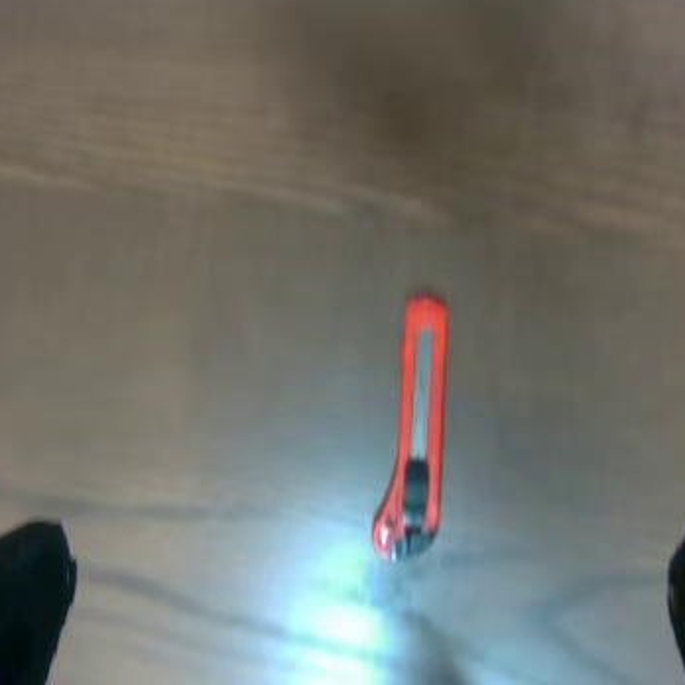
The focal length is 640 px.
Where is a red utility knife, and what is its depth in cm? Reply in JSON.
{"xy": [408, 516], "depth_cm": 36.5}
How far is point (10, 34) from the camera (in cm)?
39.7
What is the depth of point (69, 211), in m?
0.391
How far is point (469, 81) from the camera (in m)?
0.373
